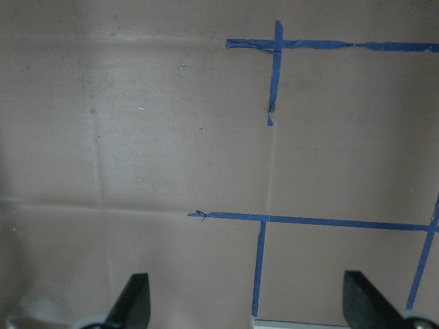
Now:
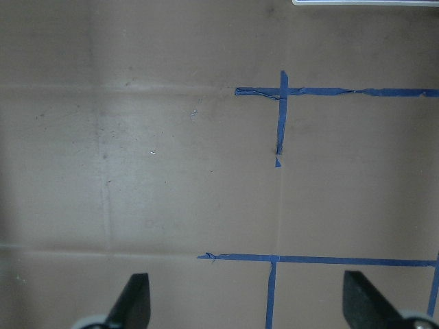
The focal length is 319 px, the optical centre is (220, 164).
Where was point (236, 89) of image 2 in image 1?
[228, 41]
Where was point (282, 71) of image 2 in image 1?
[277, 21]
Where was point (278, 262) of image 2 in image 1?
[267, 222]
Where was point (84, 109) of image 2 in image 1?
[70, 61]
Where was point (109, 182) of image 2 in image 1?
[98, 138]
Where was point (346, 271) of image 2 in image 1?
[335, 233]
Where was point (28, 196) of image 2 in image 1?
[19, 150]
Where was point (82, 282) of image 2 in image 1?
[76, 236]
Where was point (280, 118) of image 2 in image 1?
[274, 74]
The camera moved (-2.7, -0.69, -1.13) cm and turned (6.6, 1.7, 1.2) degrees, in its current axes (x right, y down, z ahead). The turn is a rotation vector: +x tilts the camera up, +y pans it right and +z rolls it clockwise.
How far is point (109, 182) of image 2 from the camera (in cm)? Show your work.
Match in image 1: (98, 138)
Lens distortion: small
Without the rotation = (98, 138) rotated by (-6.6, -1.7, -1.2) degrees = (87, 177)
Disparity in x = 87 - 109 = -22 px
Pixels from centre = 87 - 220 = -133 px
Depth = (focal length * move right - pixels from centre * move ahead) / disparity = (319 * (-2.7) - (-133) * (-1.13)) / (-22) = (-861.3 - 150.29) / (-22) = -1011.59 / (-22) = 46.0 cm
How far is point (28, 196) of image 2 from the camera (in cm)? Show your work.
Match in image 1: (19, 150)
Lens distortion: small
Without the rotation = (19, 150) rotated by (-6.6, -1.7, -1.2) degrees = (5, 191)
Disparity in x = 5 - 28 = -23 px
Pixels from centre = 5 - 220 = -215 px
Depth = (focal length * move right - pixels from centre * move ahead) / disparity = (319 * (-2.7) - (-215) * (-1.13)) / (-23) = (-861.3 - 242.95) / (-23) = -1104.25 / (-23) = 48.0 cm
